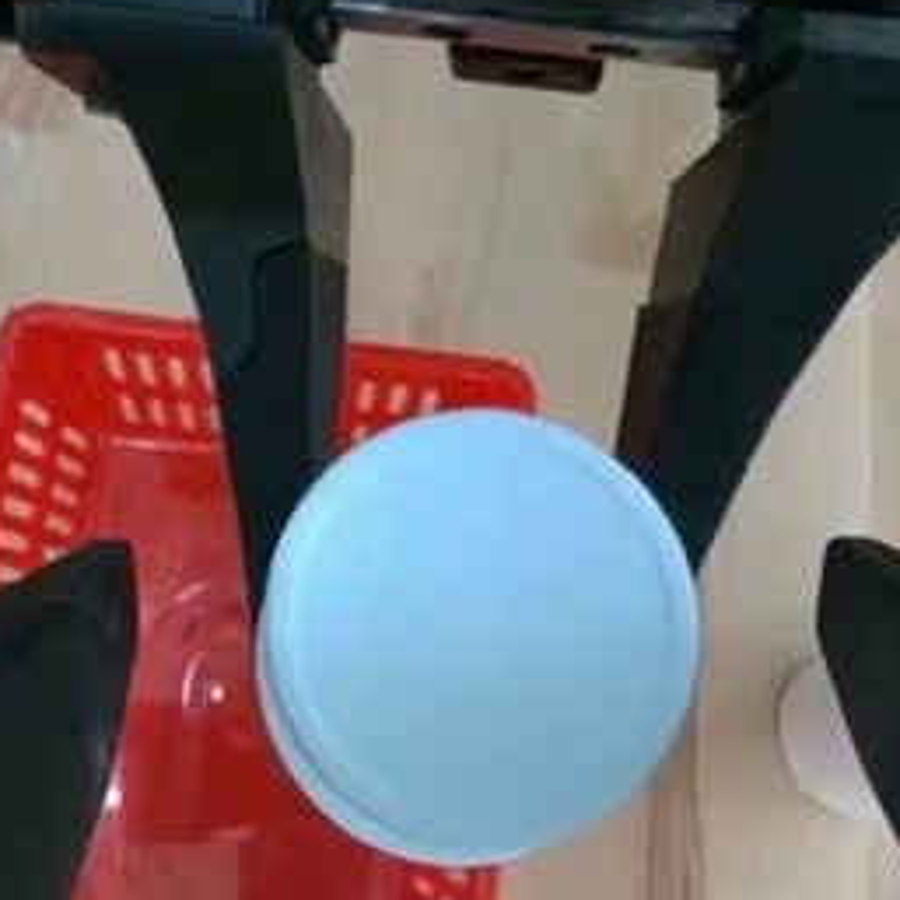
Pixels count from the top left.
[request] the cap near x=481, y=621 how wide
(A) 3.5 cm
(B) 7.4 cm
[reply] A
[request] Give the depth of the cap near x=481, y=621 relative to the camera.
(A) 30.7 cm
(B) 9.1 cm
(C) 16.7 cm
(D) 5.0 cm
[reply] B
